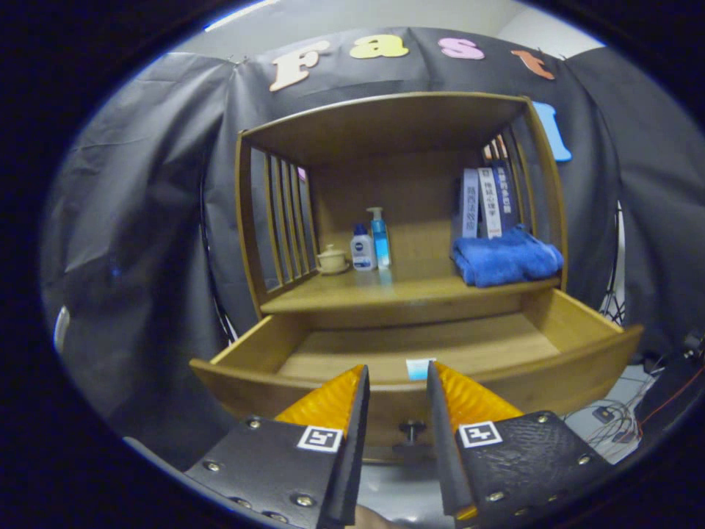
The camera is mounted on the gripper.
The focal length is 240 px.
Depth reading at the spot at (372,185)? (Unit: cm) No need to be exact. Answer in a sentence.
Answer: The distance between the lens and the spot at (372,185) is 69 cm.
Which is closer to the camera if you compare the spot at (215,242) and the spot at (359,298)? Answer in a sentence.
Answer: For the spot at (215,242) versus the spot at (359,298), closer to the camera is the spot at (359,298).
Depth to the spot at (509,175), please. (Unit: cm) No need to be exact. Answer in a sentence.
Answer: The range from the camera to the spot at (509,175) is 42 cm.
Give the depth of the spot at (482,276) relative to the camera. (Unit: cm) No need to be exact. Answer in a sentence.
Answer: The spot at (482,276) lies at roughly 32 cm from the camera.
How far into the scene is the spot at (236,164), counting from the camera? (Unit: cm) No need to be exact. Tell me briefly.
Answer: The scene depth at the spot at (236,164) is 40 cm.
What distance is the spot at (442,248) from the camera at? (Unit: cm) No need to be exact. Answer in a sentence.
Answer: From the look of it, the spot at (442,248) is 68 cm from the camera.
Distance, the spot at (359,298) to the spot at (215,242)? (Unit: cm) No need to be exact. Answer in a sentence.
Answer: The estimated distance from the spot at (215,242) to the spot at (359,298) is 63 cm.
